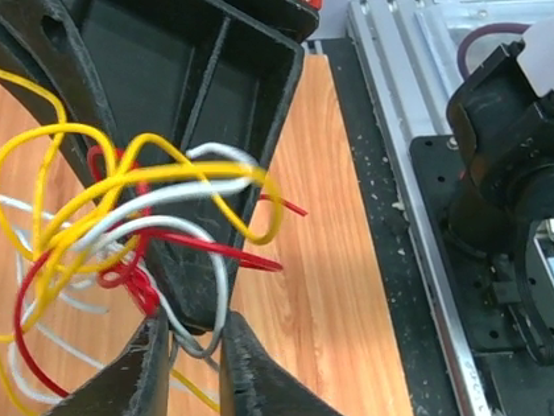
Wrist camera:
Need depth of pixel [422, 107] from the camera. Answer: The camera is 0.560 meters from pixel [422, 107].
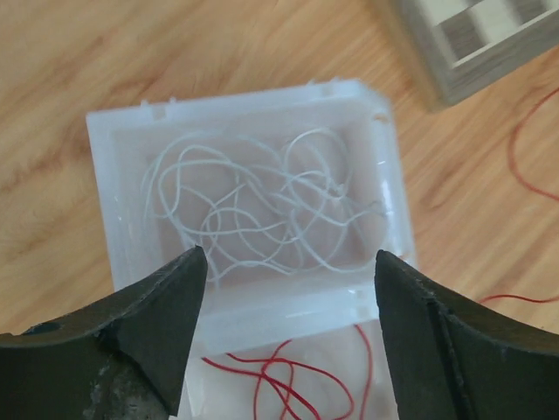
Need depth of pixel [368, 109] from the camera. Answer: The camera is 0.241 meters from pixel [368, 109].
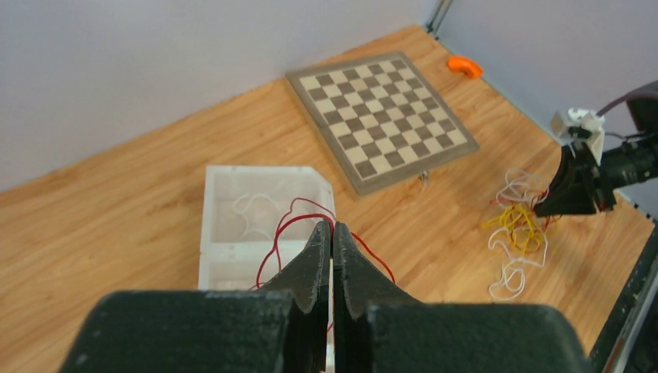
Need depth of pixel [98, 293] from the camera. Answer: The camera is 0.410 meters from pixel [98, 293].
